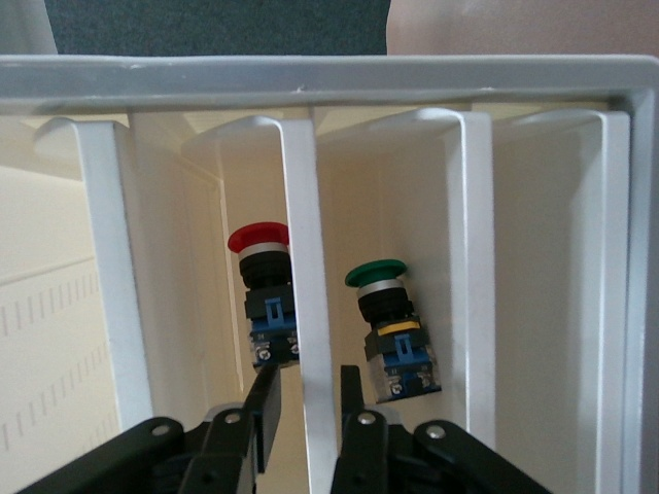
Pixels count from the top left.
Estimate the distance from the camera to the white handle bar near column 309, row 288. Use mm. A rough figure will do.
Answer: about 151 mm
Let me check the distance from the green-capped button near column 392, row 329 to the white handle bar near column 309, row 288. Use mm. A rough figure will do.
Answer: about 83 mm
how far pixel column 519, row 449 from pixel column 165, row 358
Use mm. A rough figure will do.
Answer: about 196 mm
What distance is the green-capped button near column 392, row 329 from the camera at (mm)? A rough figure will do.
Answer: about 217 mm
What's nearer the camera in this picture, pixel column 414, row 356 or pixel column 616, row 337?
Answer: pixel column 616, row 337
